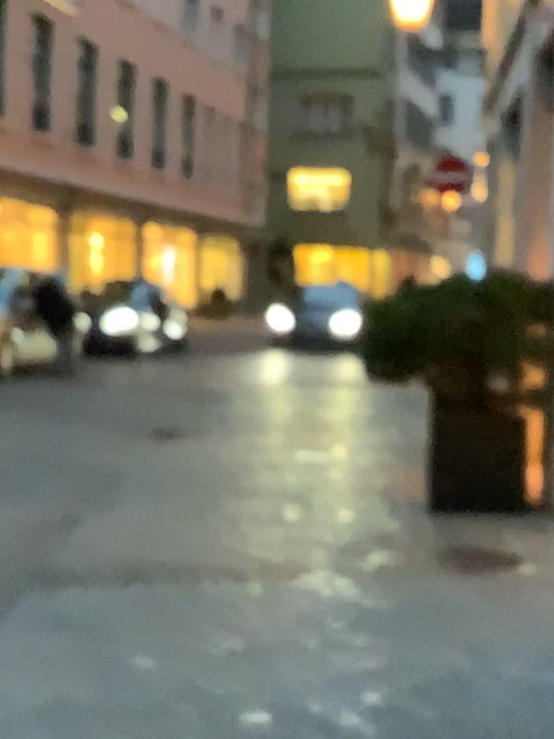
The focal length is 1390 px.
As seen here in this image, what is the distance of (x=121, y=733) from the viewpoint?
4.02m

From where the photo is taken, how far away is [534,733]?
13.1 feet

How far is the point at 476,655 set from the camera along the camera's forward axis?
4.87 m

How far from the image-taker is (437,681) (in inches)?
179

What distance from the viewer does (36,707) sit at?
427 centimetres
